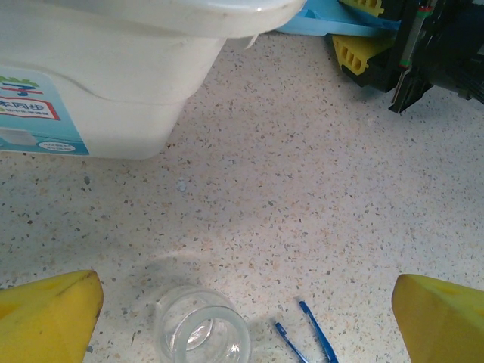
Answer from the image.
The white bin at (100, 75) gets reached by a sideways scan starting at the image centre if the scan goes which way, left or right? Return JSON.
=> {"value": "left"}
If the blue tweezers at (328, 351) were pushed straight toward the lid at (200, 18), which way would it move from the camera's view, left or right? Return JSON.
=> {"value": "left"}
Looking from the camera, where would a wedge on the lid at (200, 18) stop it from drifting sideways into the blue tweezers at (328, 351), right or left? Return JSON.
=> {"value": "right"}
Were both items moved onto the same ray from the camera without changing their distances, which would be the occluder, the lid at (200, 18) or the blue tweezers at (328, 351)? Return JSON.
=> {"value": "the lid"}
